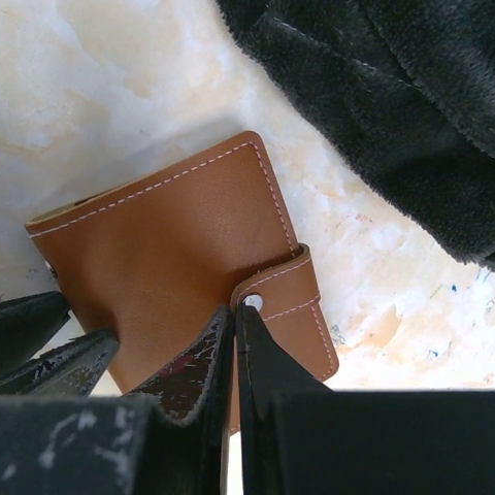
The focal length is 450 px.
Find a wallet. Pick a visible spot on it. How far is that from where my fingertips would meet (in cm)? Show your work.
Where the fingertips would meet: at (237, 312), depth ≈ 14.9 cm
Wallet: at (173, 246), depth ≈ 14.4 cm
Forward = object depth - fingertip depth = 14.4 - 14.9 = -0.5 cm
Right of the fingertips ≈ -2.0 cm
Down from the fingertips ≈ -2.2 cm
Distance = √(forward² + right² + down²) = √((-0.5)² + (-2.0)² + (-2.2)²) = 3.0 cm
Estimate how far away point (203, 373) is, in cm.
8.7
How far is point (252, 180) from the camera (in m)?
0.143
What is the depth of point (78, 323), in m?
0.158
